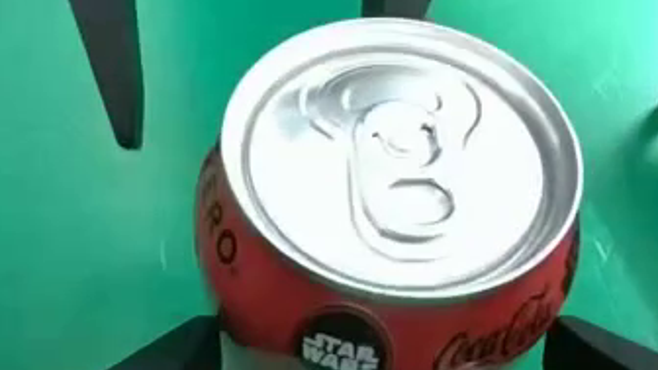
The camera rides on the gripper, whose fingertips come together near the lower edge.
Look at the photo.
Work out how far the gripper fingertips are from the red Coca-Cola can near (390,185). It measures 1.3 inches.
